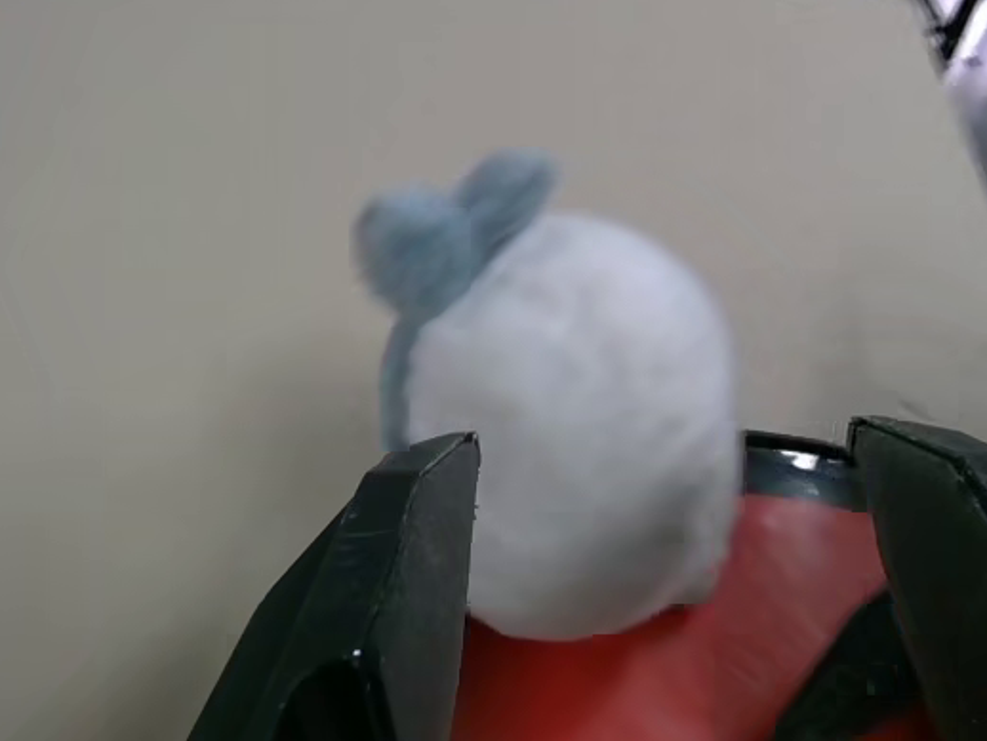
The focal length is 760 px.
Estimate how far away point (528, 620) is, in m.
0.135
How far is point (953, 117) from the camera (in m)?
0.387
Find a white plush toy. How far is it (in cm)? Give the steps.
Location: (551, 336)
Endpoints: (521, 151), (592, 634)
Span in pixels = sqrt((592 - 521)^2 + (634 - 151)^2) = 488 px
Actual span: about 8.9 cm
Distance from the camera = focal length * actual span / span in pixels = 760 * 8.9 / 488 = 13.9 cm
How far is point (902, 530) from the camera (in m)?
0.089
